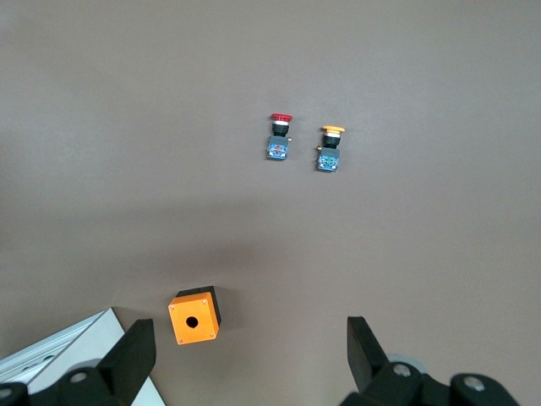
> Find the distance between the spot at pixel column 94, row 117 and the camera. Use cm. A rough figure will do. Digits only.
59
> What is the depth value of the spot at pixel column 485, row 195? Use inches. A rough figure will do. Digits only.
24
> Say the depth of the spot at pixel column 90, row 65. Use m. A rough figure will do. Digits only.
0.58
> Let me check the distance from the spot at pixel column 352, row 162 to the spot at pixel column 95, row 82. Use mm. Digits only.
486
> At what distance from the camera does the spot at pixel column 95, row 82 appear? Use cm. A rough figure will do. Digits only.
59
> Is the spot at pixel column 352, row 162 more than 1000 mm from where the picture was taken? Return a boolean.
false
